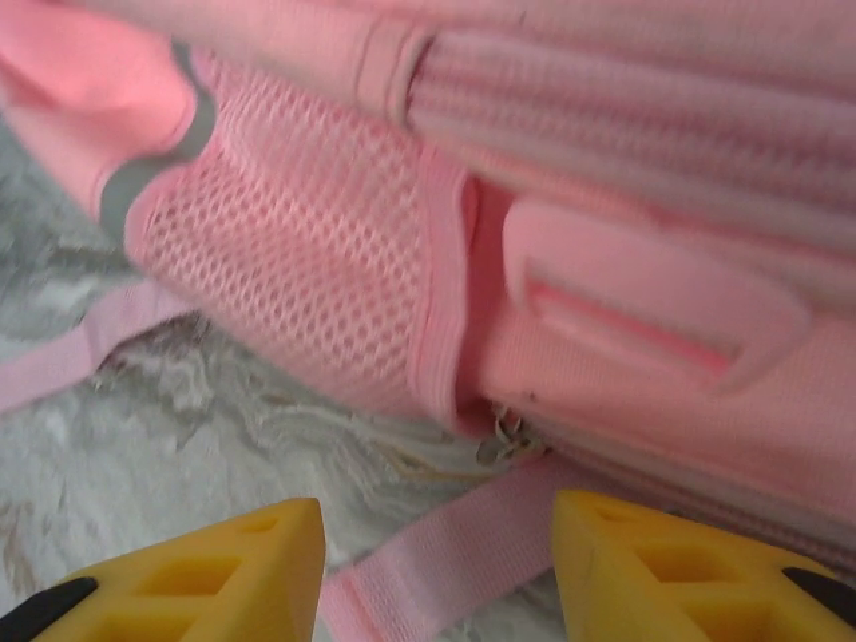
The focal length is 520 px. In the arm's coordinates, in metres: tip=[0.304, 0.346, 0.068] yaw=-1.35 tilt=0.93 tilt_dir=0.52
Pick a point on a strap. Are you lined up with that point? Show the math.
Strap: pixel (416, 563)
Spot straight below the gripper: (508, 531)
Offset right in the picture: about -0.026 m
Offset up in the picture: about -0.007 m
Picture right, in the arm's axes = (cos(yaw), sin(yaw)) = (cos(-1.35), sin(-1.35)) = (0.219, -0.976)
Picture up, in the arm's axes = (-sin(yaw), cos(yaw)) = (0.976, 0.219)
Move = offset right * picture right + offset up * picture up = -0.026 * (0.219, -0.976) + (-0.007) * (0.976, 0.219) = (-0.013, 0.024) m
Goal = tip + move = (0.304, 0.346) + (-0.013, 0.024) = (0.291, 0.370) m
Length of the move = sqrt((-0.013)^2 + 0.024^2) = 0.027 m
Lined up (within 0.02 m)? 0.027 >= 0.02, so no
